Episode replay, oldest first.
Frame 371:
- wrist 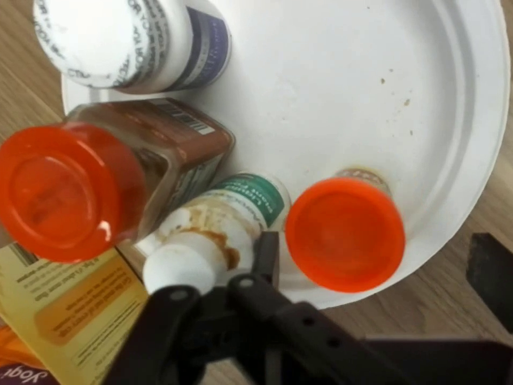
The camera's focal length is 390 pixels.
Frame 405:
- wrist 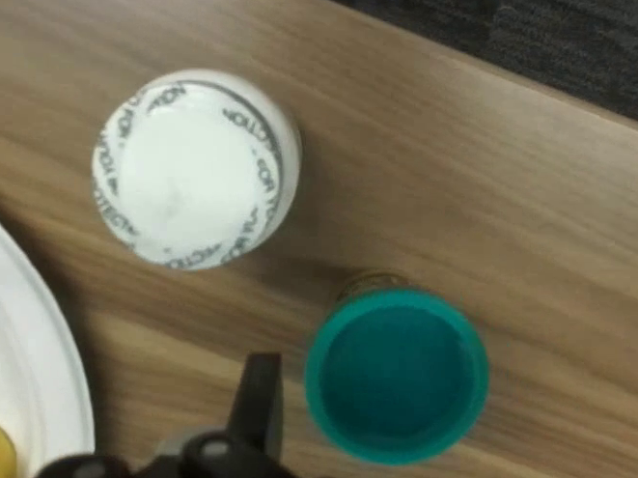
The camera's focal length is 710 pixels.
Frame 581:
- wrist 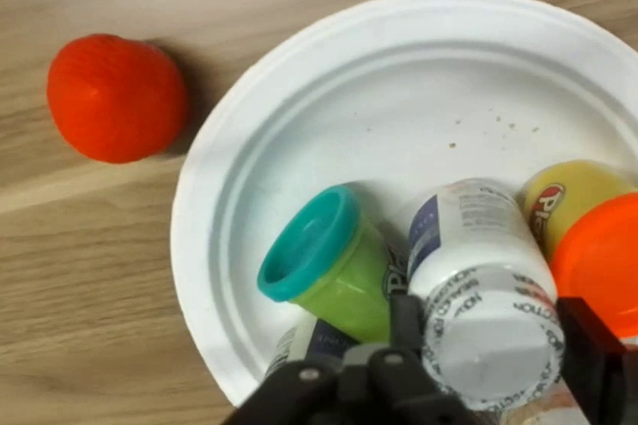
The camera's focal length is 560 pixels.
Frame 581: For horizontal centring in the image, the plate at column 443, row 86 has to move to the left.
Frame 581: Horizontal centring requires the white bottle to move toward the left.
